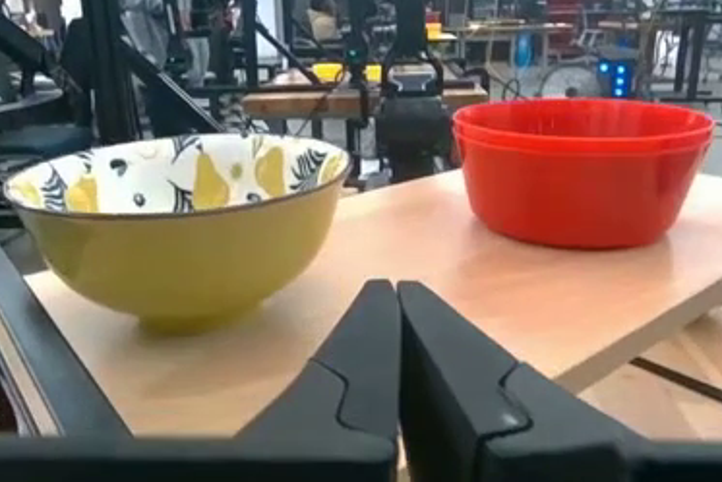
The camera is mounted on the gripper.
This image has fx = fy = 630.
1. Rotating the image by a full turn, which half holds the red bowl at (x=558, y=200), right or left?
right
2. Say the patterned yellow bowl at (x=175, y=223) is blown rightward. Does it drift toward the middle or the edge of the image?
the middle
